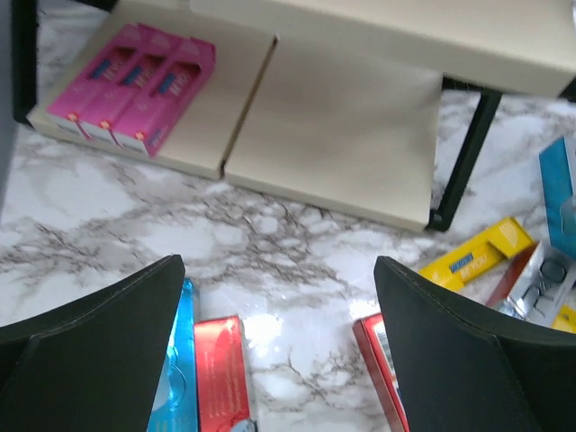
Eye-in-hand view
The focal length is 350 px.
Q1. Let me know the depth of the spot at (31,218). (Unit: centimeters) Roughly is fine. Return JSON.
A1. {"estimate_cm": 39}

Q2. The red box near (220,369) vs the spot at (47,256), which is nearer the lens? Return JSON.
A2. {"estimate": "red box near (220,369)"}

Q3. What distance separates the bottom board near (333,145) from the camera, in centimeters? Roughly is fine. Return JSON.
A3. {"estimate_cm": 41}

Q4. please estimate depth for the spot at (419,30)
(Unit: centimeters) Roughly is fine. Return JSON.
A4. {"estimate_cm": 20}

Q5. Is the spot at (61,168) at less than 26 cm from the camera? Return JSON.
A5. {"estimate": false}

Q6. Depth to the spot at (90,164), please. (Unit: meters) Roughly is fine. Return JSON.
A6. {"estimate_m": 0.41}

